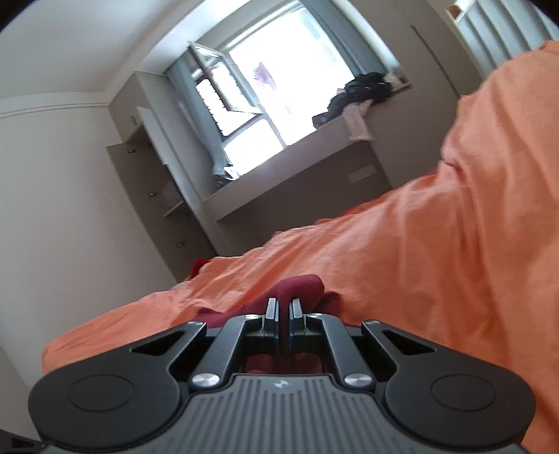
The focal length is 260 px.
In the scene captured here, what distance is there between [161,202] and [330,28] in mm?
2073

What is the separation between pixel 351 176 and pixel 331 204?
288 mm

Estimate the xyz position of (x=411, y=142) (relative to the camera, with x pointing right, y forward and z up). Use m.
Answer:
(0.774, 1.323, 0.587)

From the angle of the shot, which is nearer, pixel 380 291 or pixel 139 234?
pixel 380 291

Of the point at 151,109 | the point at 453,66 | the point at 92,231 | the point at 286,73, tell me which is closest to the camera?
the point at 453,66

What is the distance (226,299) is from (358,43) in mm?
2029

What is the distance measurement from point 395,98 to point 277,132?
1.137 meters

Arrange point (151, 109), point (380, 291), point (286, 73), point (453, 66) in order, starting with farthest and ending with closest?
point (286, 73)
point (151, 109)
point (453, 66)
point (380, 291)

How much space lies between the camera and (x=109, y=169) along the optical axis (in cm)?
173.2

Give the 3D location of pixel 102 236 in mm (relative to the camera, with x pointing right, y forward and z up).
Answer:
(-1290, 1539, 26)

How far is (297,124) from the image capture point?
2178mm

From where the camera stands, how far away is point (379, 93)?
1.261m

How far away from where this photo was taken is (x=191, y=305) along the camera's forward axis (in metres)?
0.570

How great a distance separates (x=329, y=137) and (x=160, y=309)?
51.97 inches

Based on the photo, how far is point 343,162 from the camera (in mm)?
1956

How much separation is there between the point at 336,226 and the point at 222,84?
176.6 centimetres

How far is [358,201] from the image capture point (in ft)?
6.646

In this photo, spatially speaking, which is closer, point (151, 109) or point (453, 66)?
point (453, 66)

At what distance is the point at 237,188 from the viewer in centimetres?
179.5

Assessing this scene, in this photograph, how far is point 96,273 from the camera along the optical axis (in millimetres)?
1402

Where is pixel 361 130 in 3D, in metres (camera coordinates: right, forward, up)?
(0.457, 1.339, 0.630)

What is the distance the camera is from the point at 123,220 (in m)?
1.727

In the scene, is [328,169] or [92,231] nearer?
[92,231]
